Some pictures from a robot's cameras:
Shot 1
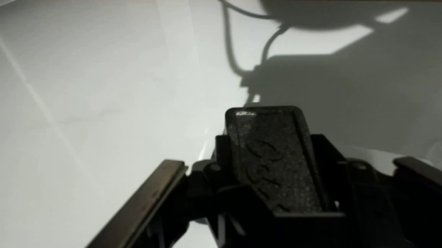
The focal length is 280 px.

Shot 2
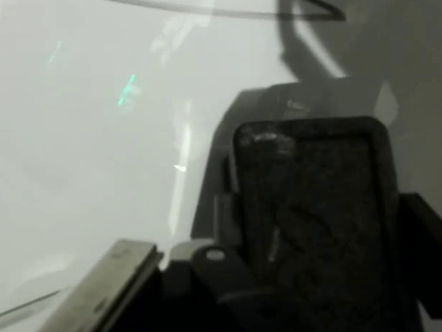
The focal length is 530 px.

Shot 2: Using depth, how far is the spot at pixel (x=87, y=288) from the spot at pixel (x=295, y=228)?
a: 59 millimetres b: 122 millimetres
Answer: a
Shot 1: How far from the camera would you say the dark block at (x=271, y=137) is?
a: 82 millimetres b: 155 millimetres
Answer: b
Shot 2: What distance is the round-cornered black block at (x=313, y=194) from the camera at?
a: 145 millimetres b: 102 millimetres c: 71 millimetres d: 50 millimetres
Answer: a
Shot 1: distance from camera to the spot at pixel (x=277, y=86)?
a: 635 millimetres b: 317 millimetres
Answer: b
